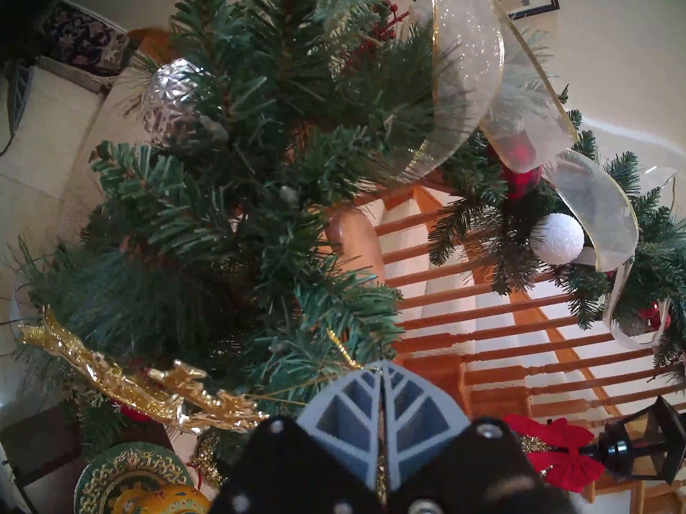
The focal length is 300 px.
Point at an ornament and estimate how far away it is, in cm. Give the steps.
Position in the image: (558, 235)
Edges: (539, 220), (575, 257)
Apparent size = sqrt((575 - 539)**2 + (257 - 220)**2) = 52 px
Actual size ~ 6.7 cm
Depth = focal length * actual size / apparent size = 300 * 6.7 / 52 = 38.7 cm
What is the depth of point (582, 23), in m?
1.039
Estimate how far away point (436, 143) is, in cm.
23.0
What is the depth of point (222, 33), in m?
0.134
